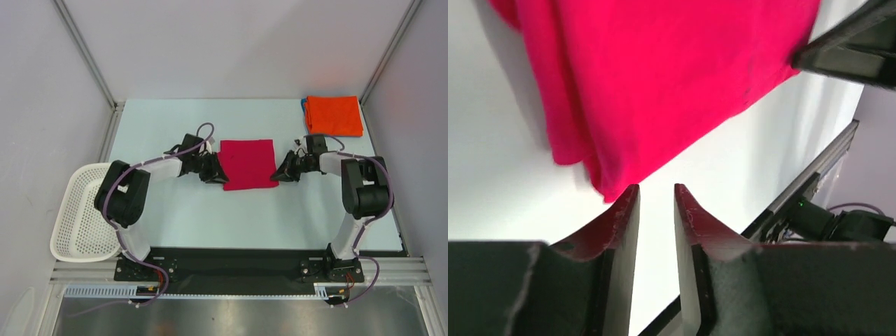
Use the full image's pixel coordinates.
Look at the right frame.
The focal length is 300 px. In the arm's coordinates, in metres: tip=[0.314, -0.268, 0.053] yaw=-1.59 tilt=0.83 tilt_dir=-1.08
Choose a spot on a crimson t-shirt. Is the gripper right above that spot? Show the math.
Crimson t-shirt: pixel (664, 62)
Spot straight below the gripper: (621, 170)
Error right in the image ≈ 0.034 m
Error up in the image ≈ 0.053 m
Image right, in the arm's axes = (cos(yaw), sin(yaw)) = (cos(-1.59), sin(-1.59)) = (-0.019, -1.000)
Image up, in the arm's axes = (-sin(yaw), cos(yaw)) = (1.000, -0.019)
Move = error right × image right + error up × image up = 0.034 × (-0.019, -1.000) + 0.053 × (1.000, -0.019) = (0.052, -0.035) m
New position = tip + move = (0.314, -0.268) + (0.052, -0.035) = (0.366, -0.303) m
Distance to move = √(0.052² + (-0.035)²) = 0.063 m
Lined up (within 0.02 m)? 0.063 ≥ 0.02, so no
